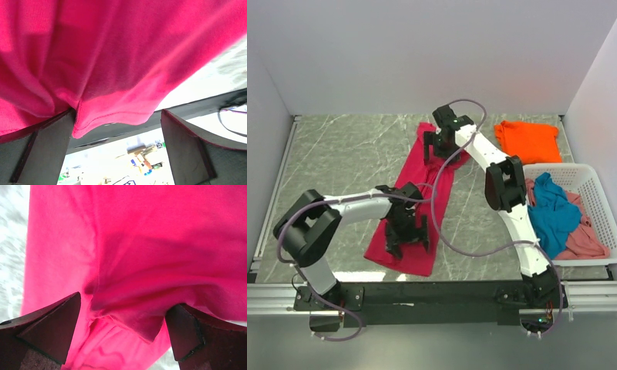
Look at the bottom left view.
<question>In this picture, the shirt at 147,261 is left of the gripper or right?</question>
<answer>Right, no doubt.</answer>
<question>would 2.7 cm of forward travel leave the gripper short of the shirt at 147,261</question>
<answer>Nope.</answer>
